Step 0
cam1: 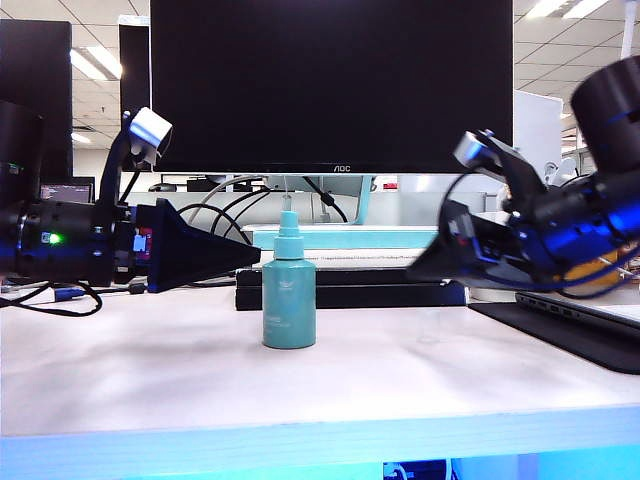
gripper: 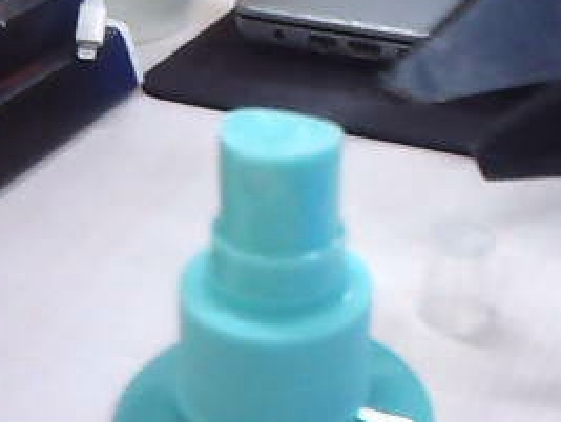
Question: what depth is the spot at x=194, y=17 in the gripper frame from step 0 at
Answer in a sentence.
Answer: I'd estimate 46.6 centimetres.

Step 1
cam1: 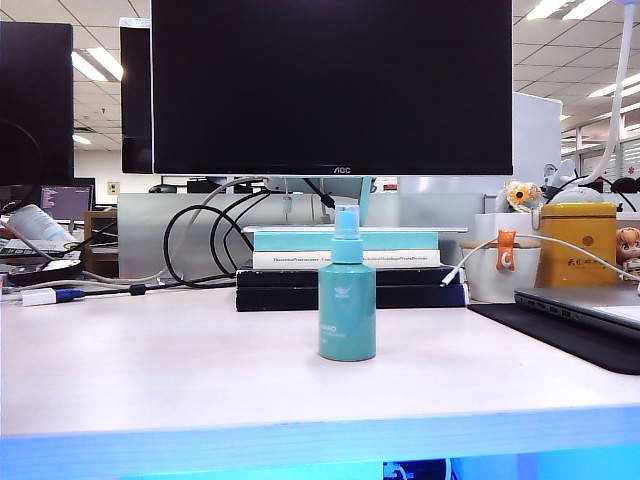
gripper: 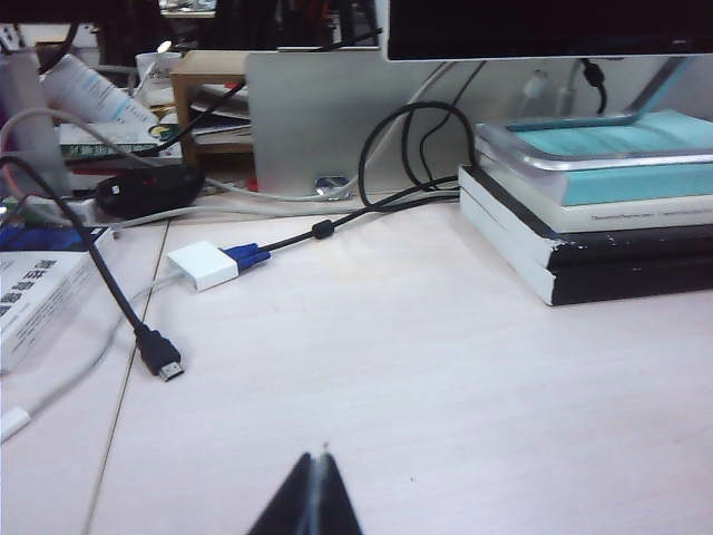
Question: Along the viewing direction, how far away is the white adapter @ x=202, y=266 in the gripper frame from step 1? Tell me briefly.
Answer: Estimated at 42.8 centimetres.

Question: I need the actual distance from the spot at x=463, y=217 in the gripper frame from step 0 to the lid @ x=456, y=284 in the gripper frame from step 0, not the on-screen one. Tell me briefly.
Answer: About 4.0 centimetres, straight-line.

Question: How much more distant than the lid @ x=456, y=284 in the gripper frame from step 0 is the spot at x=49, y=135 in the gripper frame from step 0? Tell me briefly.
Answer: 7.0 centimetres, approximately.

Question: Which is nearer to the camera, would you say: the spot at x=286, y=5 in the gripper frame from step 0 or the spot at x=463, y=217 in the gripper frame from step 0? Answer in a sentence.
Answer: That's the spot at x=463, y=217 in the gripper frame from step 0.

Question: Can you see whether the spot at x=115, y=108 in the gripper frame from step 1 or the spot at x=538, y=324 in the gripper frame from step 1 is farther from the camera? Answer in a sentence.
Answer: That would be the spot at x=115, y=108 in the gripper frame from step 1.

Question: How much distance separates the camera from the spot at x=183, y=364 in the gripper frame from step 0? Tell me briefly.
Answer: About 13.1 centimetres from the camera.

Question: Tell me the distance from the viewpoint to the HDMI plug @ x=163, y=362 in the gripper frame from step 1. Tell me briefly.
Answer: 32.9 centimetres, roughly.

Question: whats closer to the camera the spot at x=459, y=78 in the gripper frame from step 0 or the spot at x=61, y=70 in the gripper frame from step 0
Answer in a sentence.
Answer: The spot at x=459, y=78 in the gripper frame from step 0 is nearer the lens.

